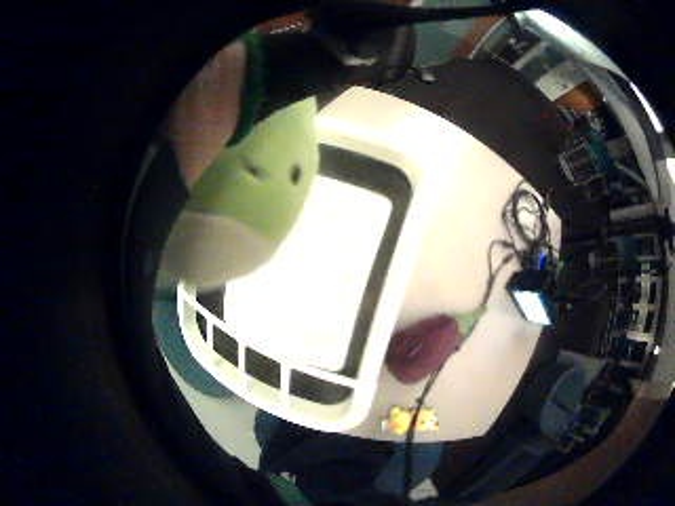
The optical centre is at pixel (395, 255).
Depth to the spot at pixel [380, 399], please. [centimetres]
Approximately 26.3 centimetres.
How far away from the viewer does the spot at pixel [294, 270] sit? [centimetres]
Approximately 18.5 centimetres.
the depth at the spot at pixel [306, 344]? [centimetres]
Approximately 18.0 centimetres.
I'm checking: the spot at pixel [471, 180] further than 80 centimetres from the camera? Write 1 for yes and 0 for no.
0
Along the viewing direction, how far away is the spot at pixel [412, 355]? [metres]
Approximately 0.227 metres.
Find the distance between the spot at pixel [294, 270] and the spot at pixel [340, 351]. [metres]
Approximately 0.113 metres.
